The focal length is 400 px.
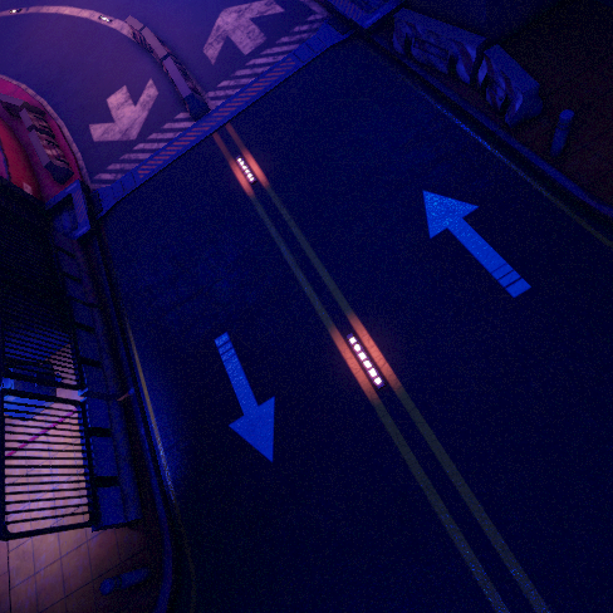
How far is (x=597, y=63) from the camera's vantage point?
324 inches

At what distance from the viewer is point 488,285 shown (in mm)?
7721

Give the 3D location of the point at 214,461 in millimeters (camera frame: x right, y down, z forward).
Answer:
(-1896, 3100, 8342)

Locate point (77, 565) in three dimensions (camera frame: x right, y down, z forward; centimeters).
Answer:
(-466, 521, 837)

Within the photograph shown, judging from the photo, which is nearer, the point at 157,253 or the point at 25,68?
the point at 157,253

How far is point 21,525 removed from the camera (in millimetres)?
9117

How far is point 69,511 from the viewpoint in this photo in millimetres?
8834

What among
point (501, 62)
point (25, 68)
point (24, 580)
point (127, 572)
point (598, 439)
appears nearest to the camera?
point (598, 439)

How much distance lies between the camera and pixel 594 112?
792cm

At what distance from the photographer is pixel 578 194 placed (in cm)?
753

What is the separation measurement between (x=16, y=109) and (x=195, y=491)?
17.0m

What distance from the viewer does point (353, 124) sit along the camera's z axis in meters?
10.1

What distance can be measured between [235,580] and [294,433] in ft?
8.68

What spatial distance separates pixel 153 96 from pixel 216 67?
8.49ft

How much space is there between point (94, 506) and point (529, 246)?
934cm

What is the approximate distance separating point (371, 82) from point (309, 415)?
856 cm

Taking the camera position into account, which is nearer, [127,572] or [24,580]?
[127,572]

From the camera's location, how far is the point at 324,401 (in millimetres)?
8014

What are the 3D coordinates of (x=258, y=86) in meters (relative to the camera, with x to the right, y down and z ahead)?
(-1.50, -6.78, 11.71)

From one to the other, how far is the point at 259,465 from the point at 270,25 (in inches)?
524

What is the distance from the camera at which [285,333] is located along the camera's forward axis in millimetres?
8753

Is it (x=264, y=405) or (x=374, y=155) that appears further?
(x=374, y=155)

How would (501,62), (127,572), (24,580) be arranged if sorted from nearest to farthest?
(127,572) → (501,62) → (24,580)
